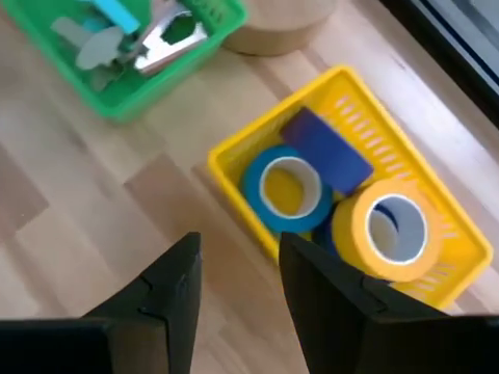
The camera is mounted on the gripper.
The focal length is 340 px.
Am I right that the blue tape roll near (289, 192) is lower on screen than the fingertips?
no

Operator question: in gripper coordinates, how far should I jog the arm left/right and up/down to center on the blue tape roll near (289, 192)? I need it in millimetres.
right by 44 millimetres / down by 34 millimetres

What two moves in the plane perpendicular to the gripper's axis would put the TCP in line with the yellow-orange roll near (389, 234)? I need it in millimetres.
right by 107 millimetres / down by 53 millimetres

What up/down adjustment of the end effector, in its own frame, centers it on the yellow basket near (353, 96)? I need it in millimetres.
up by 35 millimetres

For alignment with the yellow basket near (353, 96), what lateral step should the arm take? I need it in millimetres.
right by 79 millimetres

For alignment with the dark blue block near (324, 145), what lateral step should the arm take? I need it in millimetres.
right by 55 millimetres

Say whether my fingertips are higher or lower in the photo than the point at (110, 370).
higher

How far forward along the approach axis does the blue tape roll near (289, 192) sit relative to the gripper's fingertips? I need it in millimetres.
133 millimetres

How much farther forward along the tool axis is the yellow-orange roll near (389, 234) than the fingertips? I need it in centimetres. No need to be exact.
10 centimetres

